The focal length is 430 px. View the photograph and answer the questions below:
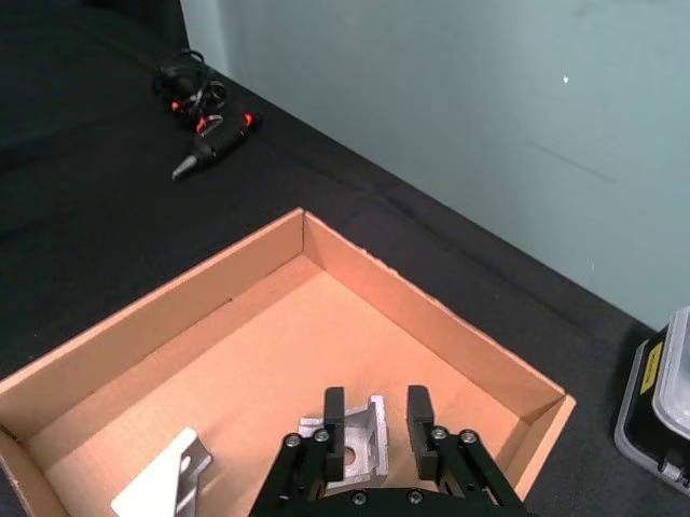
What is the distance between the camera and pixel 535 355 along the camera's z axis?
0.279 m

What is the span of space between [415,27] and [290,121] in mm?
292

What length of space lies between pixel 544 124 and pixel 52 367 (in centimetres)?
57.7

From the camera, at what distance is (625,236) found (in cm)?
54.6

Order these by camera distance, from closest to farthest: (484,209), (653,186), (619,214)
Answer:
(653,186)
(619,214)
(484,209)

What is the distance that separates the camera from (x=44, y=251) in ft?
0.973

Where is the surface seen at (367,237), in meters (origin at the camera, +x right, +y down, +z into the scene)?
(0.018, -0.018, 0.341)

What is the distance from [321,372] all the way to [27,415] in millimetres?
149

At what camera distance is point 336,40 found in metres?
0.724

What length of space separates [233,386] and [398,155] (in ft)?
1.957

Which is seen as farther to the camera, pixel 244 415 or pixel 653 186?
pixel 653 186

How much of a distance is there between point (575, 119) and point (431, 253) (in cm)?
33.1

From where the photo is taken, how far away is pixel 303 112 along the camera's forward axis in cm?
88.4

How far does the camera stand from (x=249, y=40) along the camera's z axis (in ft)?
2.932

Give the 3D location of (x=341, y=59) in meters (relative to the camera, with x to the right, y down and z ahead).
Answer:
(-0.005, -0.350, 0.740)

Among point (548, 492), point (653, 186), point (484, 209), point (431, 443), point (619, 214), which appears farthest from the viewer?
point (484, 209)

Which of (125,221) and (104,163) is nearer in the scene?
(125,221)

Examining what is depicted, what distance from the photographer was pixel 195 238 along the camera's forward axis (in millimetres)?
321

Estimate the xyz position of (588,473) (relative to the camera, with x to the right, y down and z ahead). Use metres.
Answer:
(0.133, 0.117, 0.229)

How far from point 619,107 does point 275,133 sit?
390mm

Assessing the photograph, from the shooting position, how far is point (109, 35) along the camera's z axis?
0.564m

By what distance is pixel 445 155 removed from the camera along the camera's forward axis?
0.682 meters

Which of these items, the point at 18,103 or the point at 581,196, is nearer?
the point at 18,103
